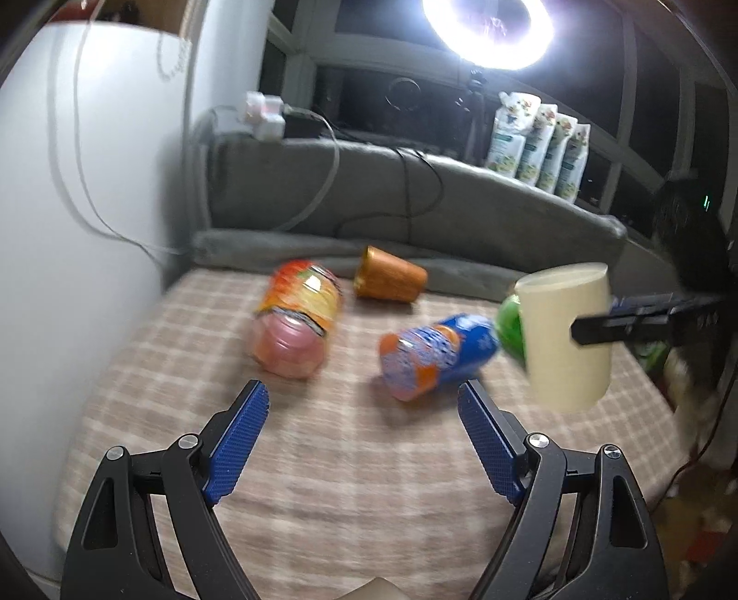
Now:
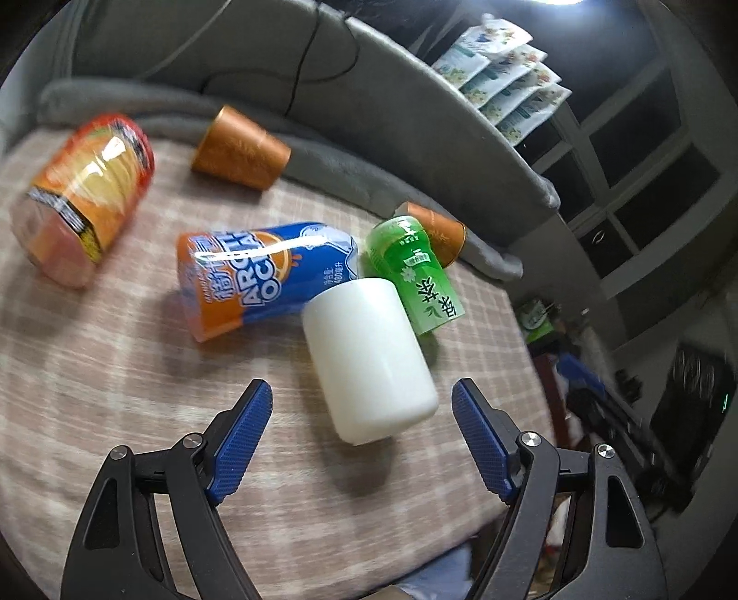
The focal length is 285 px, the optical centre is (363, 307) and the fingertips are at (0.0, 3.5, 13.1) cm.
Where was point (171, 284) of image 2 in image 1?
[374, 372]
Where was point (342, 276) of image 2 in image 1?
[490, 343]
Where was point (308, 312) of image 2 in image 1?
[475, 371]
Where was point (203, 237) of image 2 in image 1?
[404, 333]
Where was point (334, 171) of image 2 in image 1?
[456, 276]
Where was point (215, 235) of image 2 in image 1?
[410, 331]
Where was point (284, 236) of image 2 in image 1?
[450, 325]
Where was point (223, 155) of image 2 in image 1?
[382, 283]
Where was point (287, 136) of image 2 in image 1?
[416, 259]
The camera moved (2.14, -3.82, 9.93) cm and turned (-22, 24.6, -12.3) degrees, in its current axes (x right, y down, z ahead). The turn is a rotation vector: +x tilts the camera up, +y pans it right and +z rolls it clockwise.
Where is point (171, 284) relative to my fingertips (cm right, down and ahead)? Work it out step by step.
Match in image 1: (374, 372)
Lens distortion: too large to triangulate
Estimated depth ≈ 16.3 cm
Right of the camera ≈ -13.2 cm
Down from the camera ≈ -1.6 cm
From the fingertips = (right, down, depth) - fingertips = (-13.2, -1.6, 16.3) - (0.0, 3.5, 13.1) = (-13.2, -5.1, 3.2) cm
Would the fingertips close on that exact spot? no
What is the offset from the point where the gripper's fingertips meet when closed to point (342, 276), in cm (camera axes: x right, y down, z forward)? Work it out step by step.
Match in image 1: (490, 343)
Lens distortion: too large to triangulate
Estimated depth ≈ 19.0 cm
Right of the camera = (x - centre x) · depth / focal length = (342 - 363) · 19.0 / 285 = -1.4 cm
Down from the camera = (y - centre y) · depth / focal length = (276 - 307) · 19.0 / 285 = -2.1 cm
From the fingertips = (right, down, depth) - fingertips = (-1.4, -2.1, 19.0) - (0.0, 3.5, 13.1) = (-1.4, -5.6, 5.9) cm
Would the fingertips close on that exact spot? no
